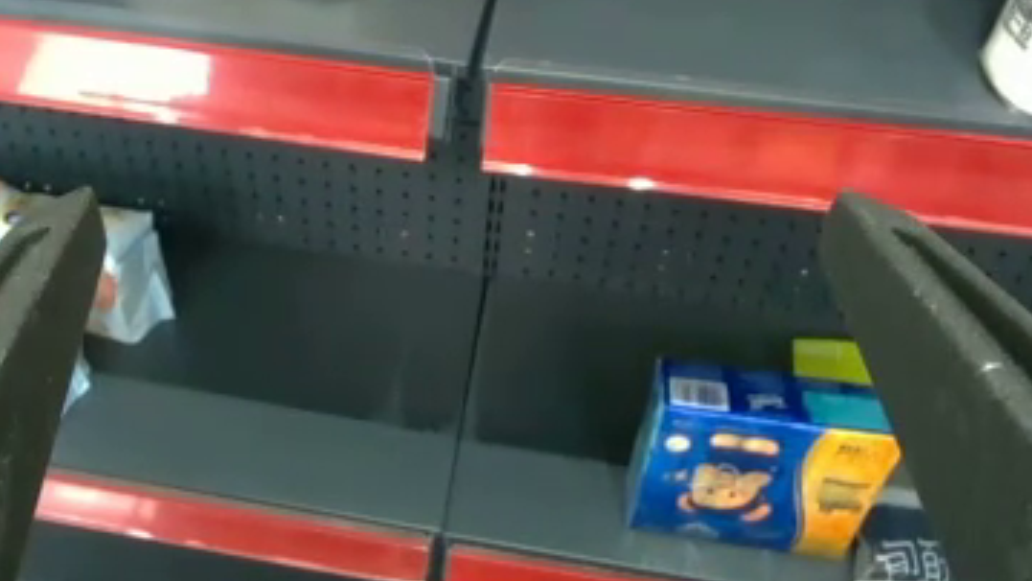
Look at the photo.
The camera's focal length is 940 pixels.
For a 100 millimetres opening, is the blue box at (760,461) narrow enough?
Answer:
no
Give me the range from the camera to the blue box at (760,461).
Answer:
Looks like 61.8 centimetres.
